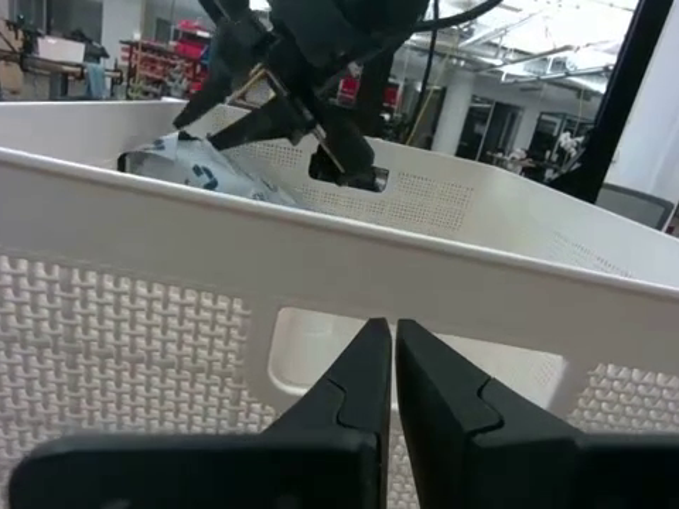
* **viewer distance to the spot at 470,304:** 121 mm
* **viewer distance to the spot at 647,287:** 121 mm
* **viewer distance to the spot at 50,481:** 36 mm
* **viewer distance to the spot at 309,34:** 282 mm
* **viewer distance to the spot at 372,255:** 115 mm
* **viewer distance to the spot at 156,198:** 110 mm
